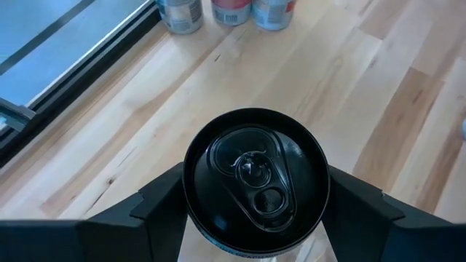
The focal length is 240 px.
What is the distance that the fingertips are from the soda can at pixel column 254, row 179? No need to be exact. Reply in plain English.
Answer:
The gap is 20 mm.
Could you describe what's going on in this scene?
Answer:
A gripper with dark jaws is holding a black can, seen from above, over a light wooden surface with strips of varying brown tones. Three more cans are partly visible along the top edge. At the upper left, a black frame borders a bluish-grey area.
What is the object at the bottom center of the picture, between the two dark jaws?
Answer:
A black can, seen from above
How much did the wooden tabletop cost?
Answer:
The photo can't tell me that.
